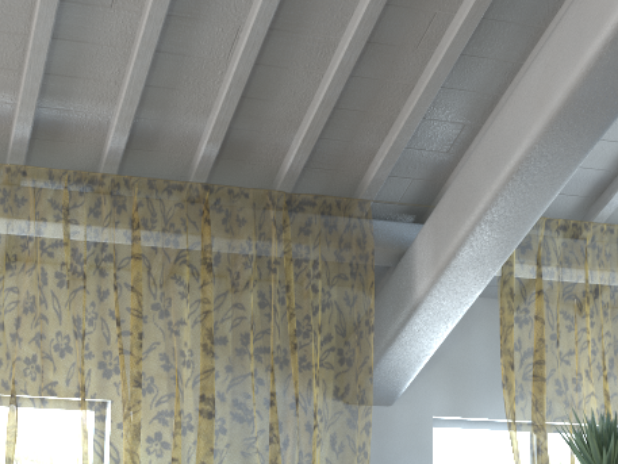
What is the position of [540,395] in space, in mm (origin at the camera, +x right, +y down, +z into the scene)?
(3173, 2265, 16787)

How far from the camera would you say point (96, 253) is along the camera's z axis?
1130 centimetres

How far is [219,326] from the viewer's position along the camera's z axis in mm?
11331

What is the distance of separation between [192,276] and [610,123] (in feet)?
22.8

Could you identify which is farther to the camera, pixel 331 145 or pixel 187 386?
pixel 187 386

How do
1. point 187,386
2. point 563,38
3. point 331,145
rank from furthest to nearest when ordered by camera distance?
point 187,386
point 331,145
point 563,38

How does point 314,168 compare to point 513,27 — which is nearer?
point 513,27

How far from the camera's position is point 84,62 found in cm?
501

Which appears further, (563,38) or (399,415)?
(399,415)

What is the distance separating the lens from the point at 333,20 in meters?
5.04

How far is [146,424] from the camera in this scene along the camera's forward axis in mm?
10828

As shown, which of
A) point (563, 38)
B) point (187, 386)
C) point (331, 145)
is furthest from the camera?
point (187, 386)

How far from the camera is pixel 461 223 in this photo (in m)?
5.42

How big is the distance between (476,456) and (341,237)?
4881mm

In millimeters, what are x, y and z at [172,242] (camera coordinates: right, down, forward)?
(-1267, 100, 11083)

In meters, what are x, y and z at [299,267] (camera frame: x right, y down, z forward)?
(-0.10, 0.34, 11.66)

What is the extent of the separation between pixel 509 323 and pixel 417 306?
36.6ft

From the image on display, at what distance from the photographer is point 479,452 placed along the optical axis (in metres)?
6.91

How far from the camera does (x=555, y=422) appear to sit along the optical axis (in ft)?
39.0

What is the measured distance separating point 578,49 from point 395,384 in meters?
2.35

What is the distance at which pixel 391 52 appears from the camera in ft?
17.2

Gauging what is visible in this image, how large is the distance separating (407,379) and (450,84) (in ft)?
5.59

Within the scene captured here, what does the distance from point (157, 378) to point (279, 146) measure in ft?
19.0
